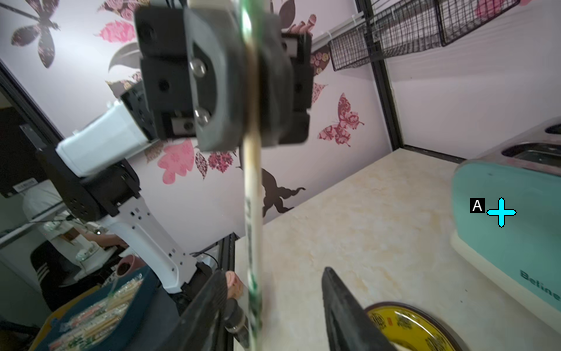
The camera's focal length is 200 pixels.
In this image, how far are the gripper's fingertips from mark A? 13.0 inches
